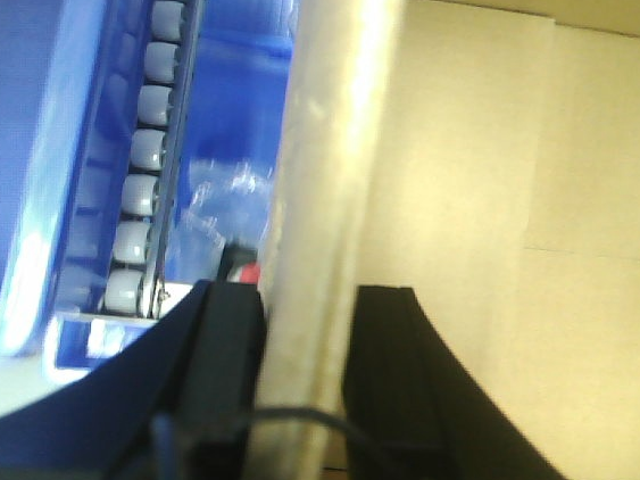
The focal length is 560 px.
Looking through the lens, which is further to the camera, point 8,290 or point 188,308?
point 8,290

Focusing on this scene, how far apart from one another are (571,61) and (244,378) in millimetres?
308

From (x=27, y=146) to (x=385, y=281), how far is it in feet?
0.951

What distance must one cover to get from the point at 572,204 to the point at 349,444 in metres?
0.286

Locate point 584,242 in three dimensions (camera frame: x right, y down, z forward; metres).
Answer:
(0.150, 0.001, 0.329)

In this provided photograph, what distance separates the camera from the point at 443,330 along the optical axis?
308 mm

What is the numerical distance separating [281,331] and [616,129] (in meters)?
0.312

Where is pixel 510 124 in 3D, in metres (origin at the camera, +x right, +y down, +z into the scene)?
(0.105, -0.064, 0.313)

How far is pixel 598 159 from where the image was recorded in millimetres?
328

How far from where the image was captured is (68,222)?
28.0 centimetres

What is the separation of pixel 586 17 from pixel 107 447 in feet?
1.091

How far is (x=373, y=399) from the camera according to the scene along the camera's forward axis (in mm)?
81

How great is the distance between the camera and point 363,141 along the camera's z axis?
79 millimetres

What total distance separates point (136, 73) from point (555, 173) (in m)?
0.282

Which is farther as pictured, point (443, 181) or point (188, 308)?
point (443, 181)

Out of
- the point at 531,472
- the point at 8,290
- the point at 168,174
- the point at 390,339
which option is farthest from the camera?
the point at 168,174

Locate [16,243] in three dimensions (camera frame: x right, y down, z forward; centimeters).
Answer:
(-14.2, 0.2, 25.9)

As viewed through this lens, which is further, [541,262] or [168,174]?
[168,174]

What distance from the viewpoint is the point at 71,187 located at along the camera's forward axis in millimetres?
271

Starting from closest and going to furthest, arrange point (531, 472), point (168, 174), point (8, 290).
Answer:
point (531, 472), point (8, 290), point (168, 174)

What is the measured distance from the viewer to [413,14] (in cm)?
30.6

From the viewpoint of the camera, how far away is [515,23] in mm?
309

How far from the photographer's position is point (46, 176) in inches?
10.38
